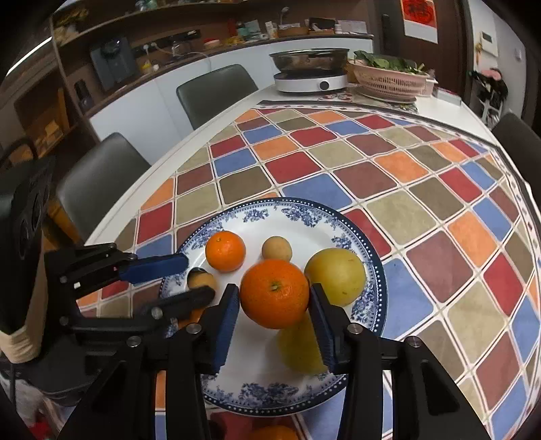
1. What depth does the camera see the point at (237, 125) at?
Relative to the camera, the point at (237, 125) sits at a depth of 455 millimeters.
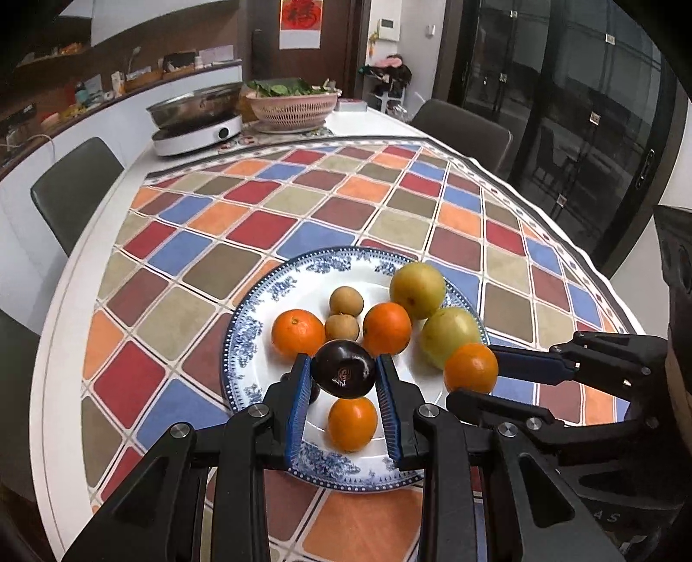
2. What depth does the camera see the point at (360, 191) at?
Relative to the camera, the point at (360, 191) sits at a depth of 378 millimeters.
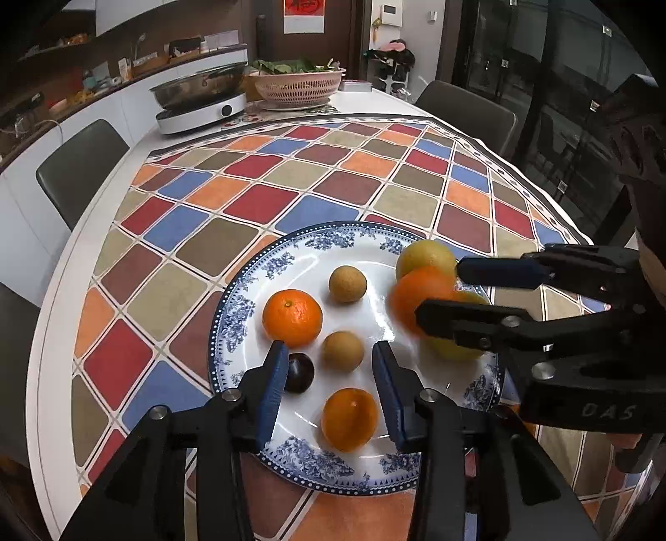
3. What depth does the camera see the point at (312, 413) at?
Relative to the camera, the point at (312, 413) sits at a depth of 145 millimeters.
